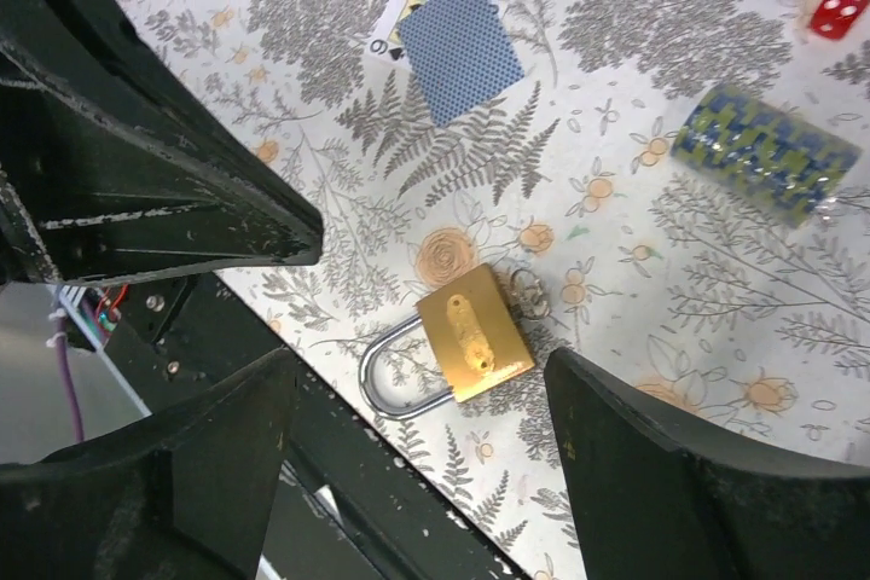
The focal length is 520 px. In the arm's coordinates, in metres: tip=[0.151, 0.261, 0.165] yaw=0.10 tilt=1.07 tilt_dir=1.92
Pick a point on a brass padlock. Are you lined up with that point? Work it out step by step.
Brass padlock: pixel (465, 314)
Where the gripper would land, going straight down: (535, 364)
Error right in the image: about -0.036 m
Error up in the image: about 0.028 m
Image right, in the arm's axes = (cos(yaw), sin(yaw)) = (cos(0.10), sin(0.10)) = (0.995, 0.100)
Image up, in the arm's axes = (-sin(yaw), cos(yaw)) = (-0.100, 0.995)
Move = error right * image right + error up * image up = -0.036 * (0.995, 0.100) + 0.028 * (-0.100, 0.995) = (-0.039, 0.024) m
Target = tip + move = (0.151, 0.261) + (-0.039, 0.024) = (0.112, 0.285) m
Length of the move = sqrt((-0.039)^2 + 0.024^2) = 0.046 m
Lined up (within 0.02 m)? 0.046 >= 0.02, so no
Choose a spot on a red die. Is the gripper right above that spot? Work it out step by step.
Red die: pixel (835, 27)
Where the gripper would land, going straight down: (535, 364)
Error right in the image: about 0.146 m
Error up in the image: about 0.157 m
Image right, in the arm's axes = (cos(yaw), sin(yaw)) = (cos(0.10), sin(0.10)) = (0.995, 0.100)
Image up, in the arm's axes = (-sin(yaw), cos(yaw)) = (-0.100, 0.995)
Move = error right * image right + error up * image up = 0.146 * (0.995, 0.100) + 0.157 * (-0.100, 0.995) = (0.130, 0.171) m
Target = tip + move = (0.151, 0.261) + (0.130, 0.171) = (0.281, 0.432) m
Length of the move = sqrt(0.130^2 + 0.171^2) = 0.215 m
Lined up (within 0.02 m)? 0.215 >= 0.02, so no
